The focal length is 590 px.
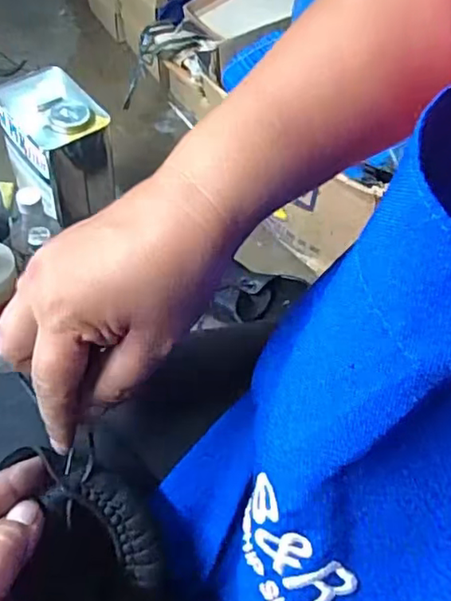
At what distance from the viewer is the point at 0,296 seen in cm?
74.1

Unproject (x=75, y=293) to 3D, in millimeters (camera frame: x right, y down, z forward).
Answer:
(-63, -4, 239)

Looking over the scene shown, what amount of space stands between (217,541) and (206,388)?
7.6 centimetres

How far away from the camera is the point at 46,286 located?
245 mm

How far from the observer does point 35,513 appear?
0.269 meters

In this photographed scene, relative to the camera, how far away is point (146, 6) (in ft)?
3.370

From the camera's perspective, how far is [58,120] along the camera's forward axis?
0.740m

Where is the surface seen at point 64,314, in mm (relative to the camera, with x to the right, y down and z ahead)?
(-68, 4, 239)

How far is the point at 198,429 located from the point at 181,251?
0.115 metres

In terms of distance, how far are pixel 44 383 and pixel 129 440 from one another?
7.3cm

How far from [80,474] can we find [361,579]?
160 mm

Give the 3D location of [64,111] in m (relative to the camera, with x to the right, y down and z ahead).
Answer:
(-0.218, -0.255, 0.749)

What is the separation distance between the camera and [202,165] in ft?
0.845

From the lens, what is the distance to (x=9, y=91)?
777 millimetres

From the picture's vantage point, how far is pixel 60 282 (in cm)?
24.3

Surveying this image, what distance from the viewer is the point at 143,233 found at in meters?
0.248
